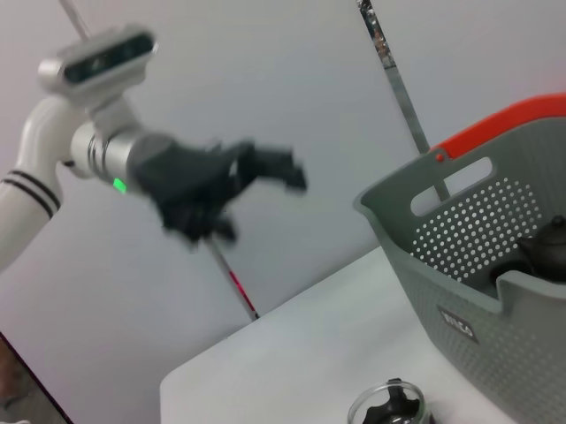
### How far does the spot at [469, 294] sit from the spot at [478, 15]?
[A] 12.6 inches
[B] 22.9 inches
B

### Quick sanity check: the spot at [174, 85] more than 75 inches out from the camera?
[A] No
[B] Yes
A

### Estimate the extra distance from the camera to the spot at [478, 15] compared with the spot at [469, 294].
[A] 37.8 inches
[B] 25.1 inches
[C] 16.7 inches
C

### Camera-to-spot at [528, 192] range?
[A] 53.2 inches
[B] 12.1 inches
[C] 25.4 inches
C

### Say the depth of the spot at [152, 407].
[A] 36.8 inches
[B] 16.6 inches
[C] 24.7 inches
[D] 54.8 inches
A

### Find the depth of the spot at [309, 333].
[A] 118.4 inches
[B] 60.0 inches
[C] 15.4 inches
[D] 30.5 inches
D

